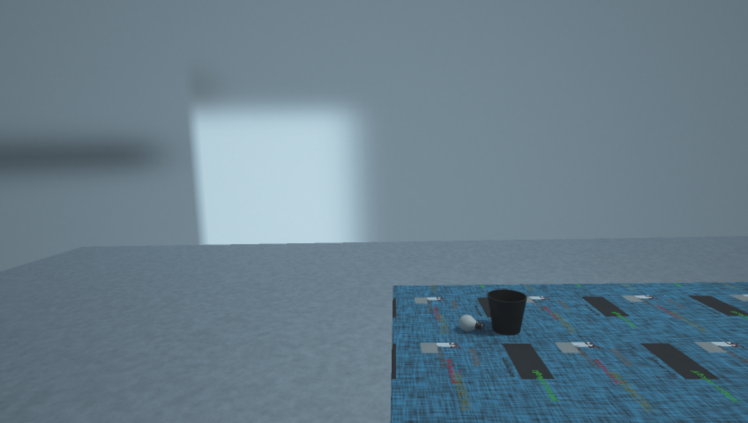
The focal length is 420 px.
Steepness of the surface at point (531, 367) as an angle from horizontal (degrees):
0
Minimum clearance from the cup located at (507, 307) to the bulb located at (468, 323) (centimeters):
2.4
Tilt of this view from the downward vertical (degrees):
82
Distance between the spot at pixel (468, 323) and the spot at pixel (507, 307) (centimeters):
9.6
